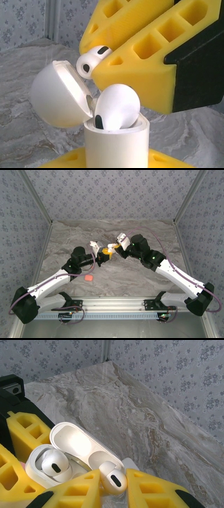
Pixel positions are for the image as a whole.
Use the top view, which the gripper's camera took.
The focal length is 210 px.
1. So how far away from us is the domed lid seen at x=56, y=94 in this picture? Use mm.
59 millimetres from the camera.
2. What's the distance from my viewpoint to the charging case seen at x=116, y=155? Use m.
Approximately 0.061 metres.
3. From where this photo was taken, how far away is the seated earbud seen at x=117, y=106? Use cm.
I'd estimate 6.8 centimetres.
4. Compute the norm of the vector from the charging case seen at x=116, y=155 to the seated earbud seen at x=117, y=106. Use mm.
It's about 15 millimetres.
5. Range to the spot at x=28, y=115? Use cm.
Looks like 47.1 centimetres.
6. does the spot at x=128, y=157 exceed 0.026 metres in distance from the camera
Yes
